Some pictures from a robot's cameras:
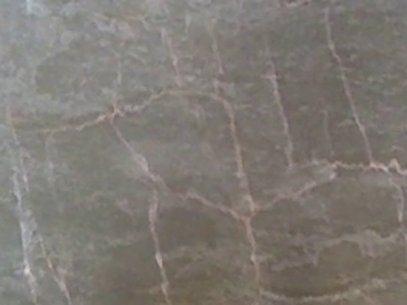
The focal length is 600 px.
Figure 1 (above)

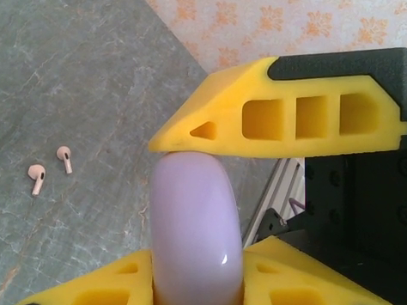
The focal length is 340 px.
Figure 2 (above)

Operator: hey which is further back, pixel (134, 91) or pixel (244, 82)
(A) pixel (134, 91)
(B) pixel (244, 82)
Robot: (A)
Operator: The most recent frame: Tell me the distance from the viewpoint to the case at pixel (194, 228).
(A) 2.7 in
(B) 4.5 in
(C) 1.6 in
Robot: (A)
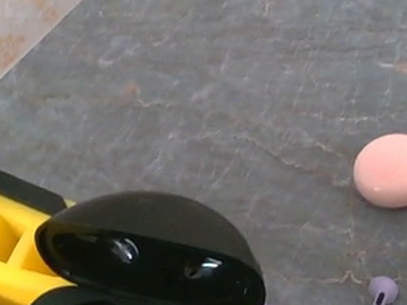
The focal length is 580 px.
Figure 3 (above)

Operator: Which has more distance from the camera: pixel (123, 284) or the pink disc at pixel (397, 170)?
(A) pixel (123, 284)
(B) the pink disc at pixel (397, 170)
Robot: (B)
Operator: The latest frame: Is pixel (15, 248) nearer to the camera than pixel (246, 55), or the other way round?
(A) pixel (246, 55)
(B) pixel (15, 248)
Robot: (B)
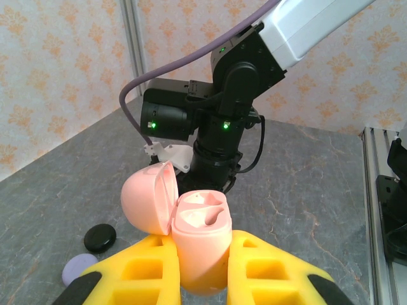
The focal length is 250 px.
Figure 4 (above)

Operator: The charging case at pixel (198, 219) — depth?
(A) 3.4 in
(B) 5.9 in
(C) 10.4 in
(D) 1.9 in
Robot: (A)
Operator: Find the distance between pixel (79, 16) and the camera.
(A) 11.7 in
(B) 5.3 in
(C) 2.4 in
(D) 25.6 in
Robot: (D)
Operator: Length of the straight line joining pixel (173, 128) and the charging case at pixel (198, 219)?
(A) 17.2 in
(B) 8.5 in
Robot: (B)
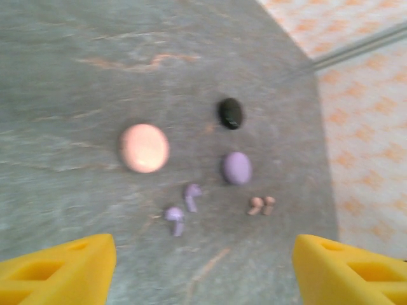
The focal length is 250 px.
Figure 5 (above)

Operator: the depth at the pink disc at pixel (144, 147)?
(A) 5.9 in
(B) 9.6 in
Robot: (B)
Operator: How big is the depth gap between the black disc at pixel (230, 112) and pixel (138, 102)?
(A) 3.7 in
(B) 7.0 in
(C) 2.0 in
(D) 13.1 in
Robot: (A)
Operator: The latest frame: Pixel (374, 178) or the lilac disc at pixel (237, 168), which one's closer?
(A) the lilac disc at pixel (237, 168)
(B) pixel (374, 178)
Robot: (A)
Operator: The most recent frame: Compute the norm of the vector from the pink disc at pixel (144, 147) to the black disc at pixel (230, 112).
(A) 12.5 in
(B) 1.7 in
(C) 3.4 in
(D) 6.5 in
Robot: (D)
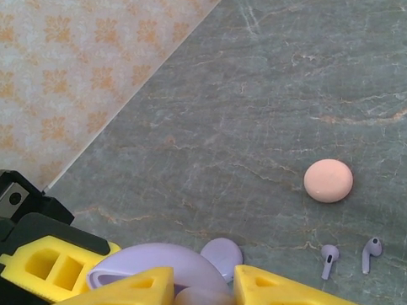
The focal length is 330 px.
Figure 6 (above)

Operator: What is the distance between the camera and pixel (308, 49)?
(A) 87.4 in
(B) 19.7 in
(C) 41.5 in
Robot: (B)
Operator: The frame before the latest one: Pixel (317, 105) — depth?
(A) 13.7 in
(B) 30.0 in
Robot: (B)
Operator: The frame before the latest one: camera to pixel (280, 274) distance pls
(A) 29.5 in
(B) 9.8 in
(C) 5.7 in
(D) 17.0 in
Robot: (D)
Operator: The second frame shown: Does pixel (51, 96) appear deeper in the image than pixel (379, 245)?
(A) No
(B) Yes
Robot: (B)
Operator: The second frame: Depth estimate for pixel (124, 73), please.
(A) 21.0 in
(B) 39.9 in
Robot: (A)
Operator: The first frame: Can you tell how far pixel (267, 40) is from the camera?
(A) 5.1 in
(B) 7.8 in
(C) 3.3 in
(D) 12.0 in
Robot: (C)
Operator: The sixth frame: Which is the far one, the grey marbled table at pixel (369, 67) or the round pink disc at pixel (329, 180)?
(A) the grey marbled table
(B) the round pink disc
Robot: (A)
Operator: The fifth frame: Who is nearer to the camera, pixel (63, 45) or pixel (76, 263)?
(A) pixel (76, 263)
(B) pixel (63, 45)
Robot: (A)
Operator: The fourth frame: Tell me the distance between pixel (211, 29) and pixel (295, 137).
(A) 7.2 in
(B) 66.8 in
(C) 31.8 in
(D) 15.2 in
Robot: (D)
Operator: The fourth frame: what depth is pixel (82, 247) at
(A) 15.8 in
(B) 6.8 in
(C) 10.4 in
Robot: (A)
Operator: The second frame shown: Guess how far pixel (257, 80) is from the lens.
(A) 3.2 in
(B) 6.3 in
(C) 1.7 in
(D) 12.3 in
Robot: (A)
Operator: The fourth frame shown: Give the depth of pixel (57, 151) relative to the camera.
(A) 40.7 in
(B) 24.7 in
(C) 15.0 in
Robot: (B)
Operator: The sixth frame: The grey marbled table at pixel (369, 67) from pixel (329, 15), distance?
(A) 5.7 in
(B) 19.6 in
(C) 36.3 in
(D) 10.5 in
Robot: (A)
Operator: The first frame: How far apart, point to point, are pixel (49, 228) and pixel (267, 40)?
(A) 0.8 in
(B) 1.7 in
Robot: (B)
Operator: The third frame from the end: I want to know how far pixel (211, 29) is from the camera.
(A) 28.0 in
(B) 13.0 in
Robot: (A)
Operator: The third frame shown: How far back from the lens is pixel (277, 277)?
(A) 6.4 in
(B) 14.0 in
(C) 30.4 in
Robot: (B)
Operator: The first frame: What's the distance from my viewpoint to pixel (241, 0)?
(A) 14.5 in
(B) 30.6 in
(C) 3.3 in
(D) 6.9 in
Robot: (C)
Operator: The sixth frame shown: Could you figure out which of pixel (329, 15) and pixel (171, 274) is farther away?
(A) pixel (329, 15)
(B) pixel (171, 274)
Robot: (A)
